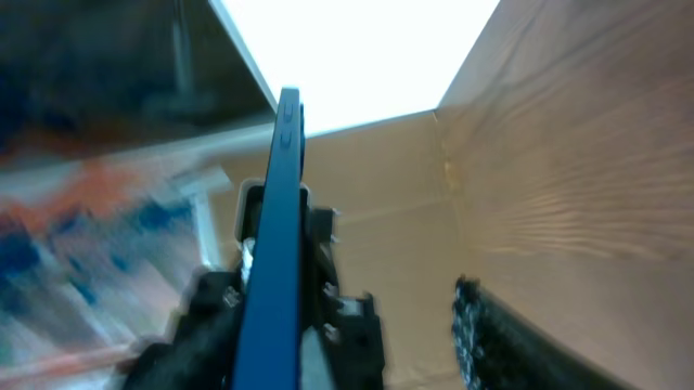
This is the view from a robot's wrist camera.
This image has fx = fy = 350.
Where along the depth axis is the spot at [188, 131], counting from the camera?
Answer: 0.884 metres
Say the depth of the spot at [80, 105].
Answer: 0.828 metres
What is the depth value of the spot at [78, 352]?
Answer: 0.850 metres
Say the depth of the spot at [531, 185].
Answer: 0.492 metres
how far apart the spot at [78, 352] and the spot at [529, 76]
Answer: 1.111 metres
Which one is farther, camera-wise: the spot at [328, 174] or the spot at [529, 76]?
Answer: the spot at [328, 174]
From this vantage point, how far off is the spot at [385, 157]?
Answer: 0.849 metres
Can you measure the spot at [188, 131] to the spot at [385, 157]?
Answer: 0.499 metres
